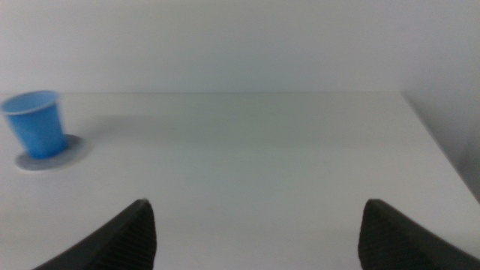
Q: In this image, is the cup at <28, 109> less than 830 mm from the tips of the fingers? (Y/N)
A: Y
